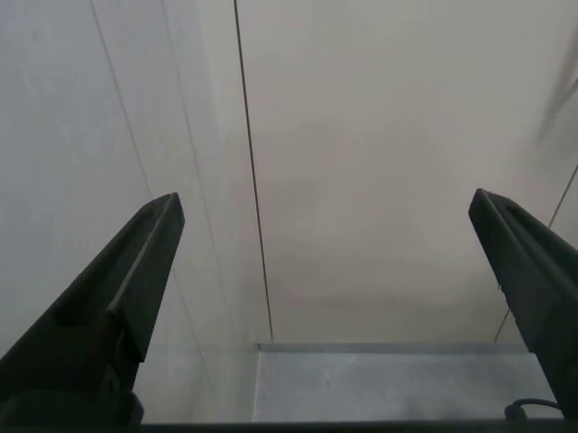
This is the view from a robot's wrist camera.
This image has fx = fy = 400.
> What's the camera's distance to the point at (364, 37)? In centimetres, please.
36.2cm.
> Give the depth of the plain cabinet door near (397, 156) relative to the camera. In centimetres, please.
Roughly 44.9cm.
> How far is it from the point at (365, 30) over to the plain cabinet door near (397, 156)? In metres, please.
Close to 0.148m.
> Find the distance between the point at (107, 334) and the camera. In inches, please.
It's about 3.1in away.
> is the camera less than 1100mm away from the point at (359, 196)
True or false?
true
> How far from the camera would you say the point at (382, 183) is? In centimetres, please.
Maybe 47.2cm.
